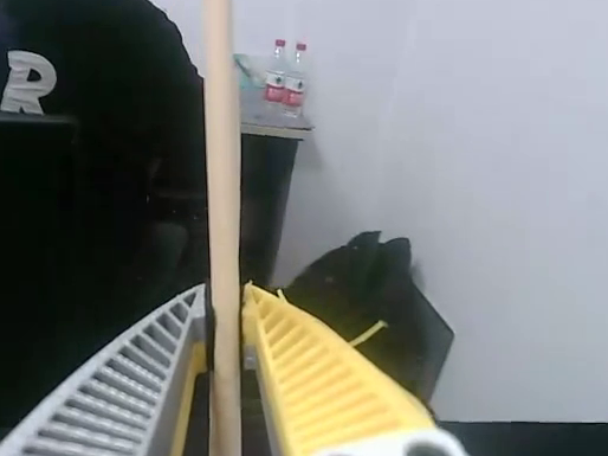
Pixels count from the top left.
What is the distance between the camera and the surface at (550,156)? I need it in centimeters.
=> 65.9
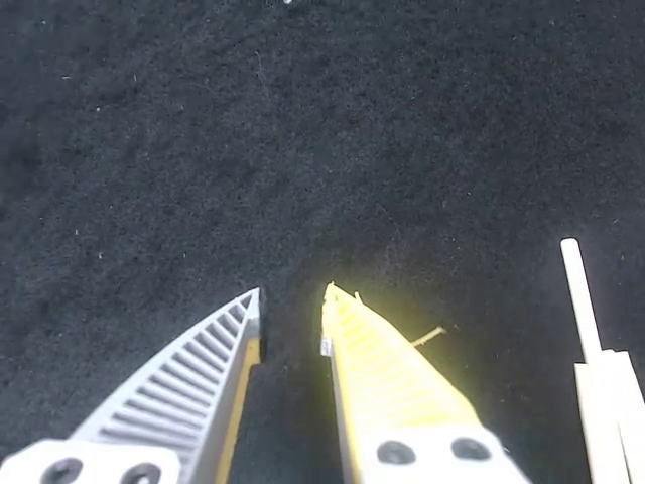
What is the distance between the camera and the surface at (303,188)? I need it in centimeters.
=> 18.6
